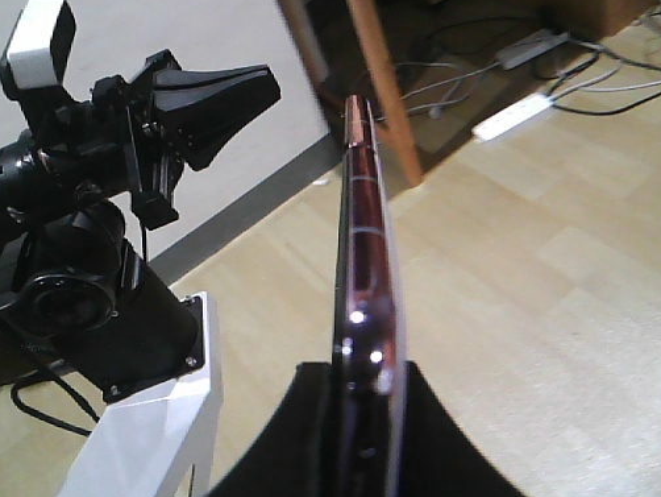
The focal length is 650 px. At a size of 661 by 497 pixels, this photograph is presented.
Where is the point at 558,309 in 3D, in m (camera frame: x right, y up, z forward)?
(0.472, -0.126, 1.331)

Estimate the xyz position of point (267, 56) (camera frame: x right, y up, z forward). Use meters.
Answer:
(-0.151, 0.471, 1.603)

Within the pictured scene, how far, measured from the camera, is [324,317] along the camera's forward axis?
4.925 ft

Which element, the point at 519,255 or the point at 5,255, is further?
the point at 519,255

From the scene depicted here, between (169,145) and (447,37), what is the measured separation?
6.167 ft

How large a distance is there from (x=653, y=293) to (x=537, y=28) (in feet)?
3.42

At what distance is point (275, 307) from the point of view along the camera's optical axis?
1.58 meters

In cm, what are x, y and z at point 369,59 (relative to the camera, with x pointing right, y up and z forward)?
(8.8, 42.3, 146.1)

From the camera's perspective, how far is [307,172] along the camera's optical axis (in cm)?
184.6

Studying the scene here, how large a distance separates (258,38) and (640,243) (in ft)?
3.23

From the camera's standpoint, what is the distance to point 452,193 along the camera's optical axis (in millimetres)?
1648

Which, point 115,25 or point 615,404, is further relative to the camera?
point 115,25

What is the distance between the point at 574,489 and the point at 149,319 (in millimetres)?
879

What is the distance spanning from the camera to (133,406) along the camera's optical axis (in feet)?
1.70

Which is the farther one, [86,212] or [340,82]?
[340,82]

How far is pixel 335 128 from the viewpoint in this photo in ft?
5.97

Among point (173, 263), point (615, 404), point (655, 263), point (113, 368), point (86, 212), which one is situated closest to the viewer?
point (86, 212)

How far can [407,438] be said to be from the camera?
0.09m

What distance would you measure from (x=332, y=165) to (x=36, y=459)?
3.420 ft

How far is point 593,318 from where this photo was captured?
129.2cm

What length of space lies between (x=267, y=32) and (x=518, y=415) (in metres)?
1.03

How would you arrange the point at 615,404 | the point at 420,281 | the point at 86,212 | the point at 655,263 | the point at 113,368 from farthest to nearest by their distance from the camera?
1. the point at 420,281
2. the point at 655,263
3. the point at 615,404
4. the point at 113,368
5. the point at 86,212

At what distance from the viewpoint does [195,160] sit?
42.2 cm
